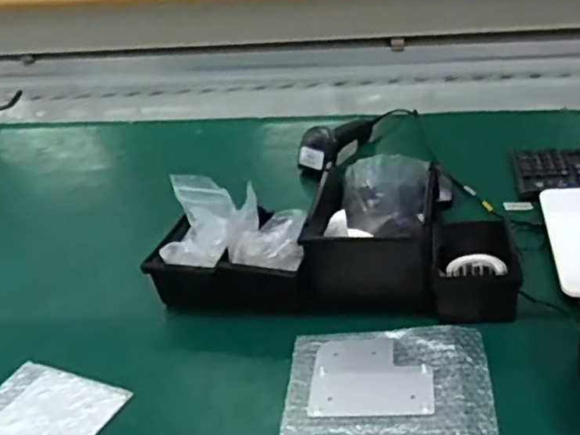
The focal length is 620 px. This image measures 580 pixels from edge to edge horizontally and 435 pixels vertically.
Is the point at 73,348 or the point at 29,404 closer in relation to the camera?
the point at 29,404

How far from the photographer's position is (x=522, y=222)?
2.791 ft

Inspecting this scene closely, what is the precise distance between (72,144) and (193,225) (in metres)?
0.602

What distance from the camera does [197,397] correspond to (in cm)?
70.2

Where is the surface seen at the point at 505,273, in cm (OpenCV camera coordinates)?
(25.9, 6.8, 71.5)

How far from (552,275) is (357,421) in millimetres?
315

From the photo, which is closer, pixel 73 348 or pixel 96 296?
pixel 73 348

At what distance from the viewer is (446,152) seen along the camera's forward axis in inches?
40.71

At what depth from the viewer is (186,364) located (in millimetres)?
745

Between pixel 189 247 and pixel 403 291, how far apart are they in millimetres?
282

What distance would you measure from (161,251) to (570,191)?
0.576 meters

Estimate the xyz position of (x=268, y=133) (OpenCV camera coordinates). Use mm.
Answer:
(-38, -171, 1290)

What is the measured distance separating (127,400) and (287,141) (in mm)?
691

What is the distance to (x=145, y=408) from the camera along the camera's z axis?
2.302 feet

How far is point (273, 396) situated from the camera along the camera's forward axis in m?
0.683

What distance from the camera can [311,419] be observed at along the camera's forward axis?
0.644 metres

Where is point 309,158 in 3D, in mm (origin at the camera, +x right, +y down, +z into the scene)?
(37, -100, 1067)

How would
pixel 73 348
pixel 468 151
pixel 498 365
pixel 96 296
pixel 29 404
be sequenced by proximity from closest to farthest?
pixel 498 365, pixel 29 404, pixel 73 348, pixel 96 296, pixel 468 151

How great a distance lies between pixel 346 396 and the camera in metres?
0.663

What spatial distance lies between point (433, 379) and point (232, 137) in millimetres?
776

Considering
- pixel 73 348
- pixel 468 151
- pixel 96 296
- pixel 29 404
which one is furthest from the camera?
pixel 468 151

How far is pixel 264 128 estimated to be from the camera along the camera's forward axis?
50.88 inches
